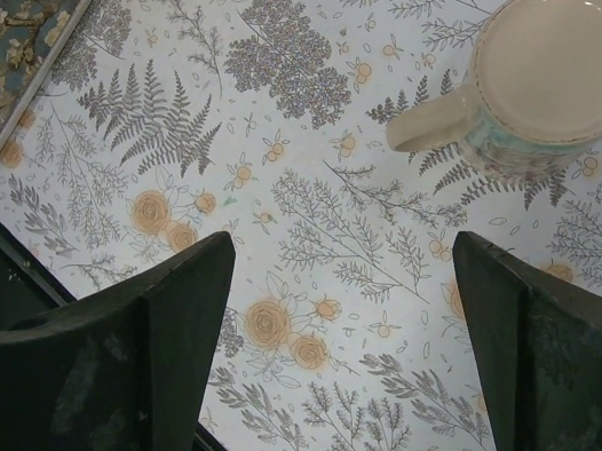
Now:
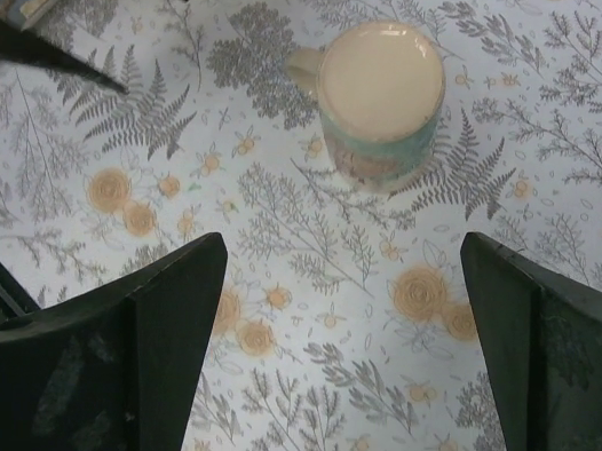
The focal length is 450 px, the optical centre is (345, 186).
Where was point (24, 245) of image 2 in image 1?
[84, 272]
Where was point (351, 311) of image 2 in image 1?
[406, 319]
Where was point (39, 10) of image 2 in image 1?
[60, 37]
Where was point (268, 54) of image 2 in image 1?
[286, 47]
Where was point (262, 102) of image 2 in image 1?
[286, 102]
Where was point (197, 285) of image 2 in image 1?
on the gripper
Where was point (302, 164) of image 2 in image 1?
[336, 164]
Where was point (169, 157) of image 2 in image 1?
[202, 172]
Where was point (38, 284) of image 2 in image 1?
hidden
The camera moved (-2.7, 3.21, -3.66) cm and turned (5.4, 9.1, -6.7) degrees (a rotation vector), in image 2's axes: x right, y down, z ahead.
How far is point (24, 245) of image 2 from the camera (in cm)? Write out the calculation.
Match in image 1: (84, 272)
Lens distortion: small
Without the rotation = (84, 272) rotated by (-5.4, -9.1, 6.7) degrees = (-42, 290)
Parallax in x = -42 - 24 = -66 px
Pixels from centre = -42 - 345 = -387 px
Depth = (focal length · move right - pixels from centre · move ahead) / parallax = (450 · (-2.7) - (-387) · (-3.66)) / (-66) = (-1215 - 1416.42) / (-66) = -2631.42 / (-66) = 39.9 cm
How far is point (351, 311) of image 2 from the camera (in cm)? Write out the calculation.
Match in image 1: (406, 319)
Lens distortion: small
Without the rotation = (406, 319) rotated by (-5.4, -9.1, 6.7) degrees = (316, 368)
Parallax in y = 368 - 311 = 57 px
Pixels from centre = 368 - 186 = 182 px
Depth = (focal length · move down - pixels from centre · move ahead) / parallax = (450 · 3.21 - 182 · (-3.66)) / 57 = (1444.5 - (-666.12)) / 57 = 2110.62 / 57 = 37.0 cm
